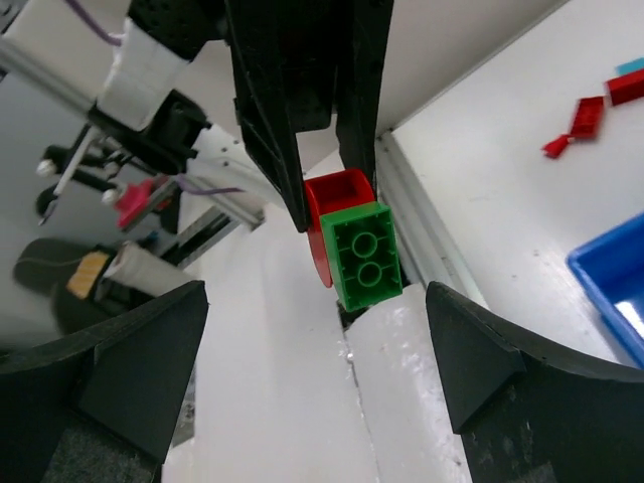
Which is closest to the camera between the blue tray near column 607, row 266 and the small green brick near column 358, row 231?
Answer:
The small green brick is closer.
